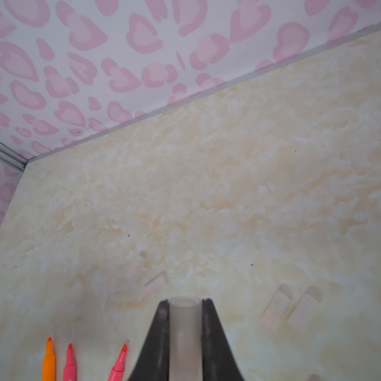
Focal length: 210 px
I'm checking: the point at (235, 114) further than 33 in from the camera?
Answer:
no
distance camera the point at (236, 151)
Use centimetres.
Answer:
34.0 cm
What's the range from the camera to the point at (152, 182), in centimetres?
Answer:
38.4 cm
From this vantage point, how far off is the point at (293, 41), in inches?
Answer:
15.0 in
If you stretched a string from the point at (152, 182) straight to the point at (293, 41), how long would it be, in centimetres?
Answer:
34.0 cm
